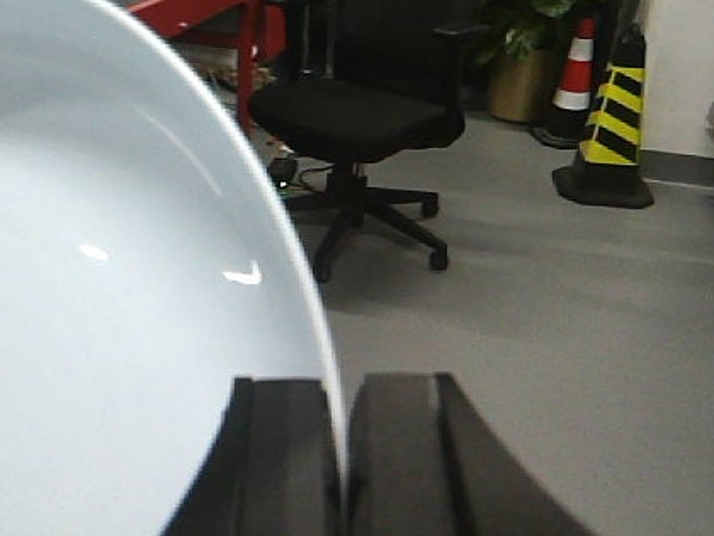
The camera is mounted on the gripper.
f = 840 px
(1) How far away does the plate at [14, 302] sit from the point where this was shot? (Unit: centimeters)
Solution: 17.0 cm
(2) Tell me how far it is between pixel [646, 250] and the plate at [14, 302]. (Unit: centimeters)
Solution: 263.5 cm
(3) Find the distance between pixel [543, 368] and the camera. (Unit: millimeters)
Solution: 2013 mm
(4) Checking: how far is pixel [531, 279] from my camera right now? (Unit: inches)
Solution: 94.4 in
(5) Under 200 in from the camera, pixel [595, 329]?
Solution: yep
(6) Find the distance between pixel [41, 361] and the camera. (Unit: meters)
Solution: 0.167 m
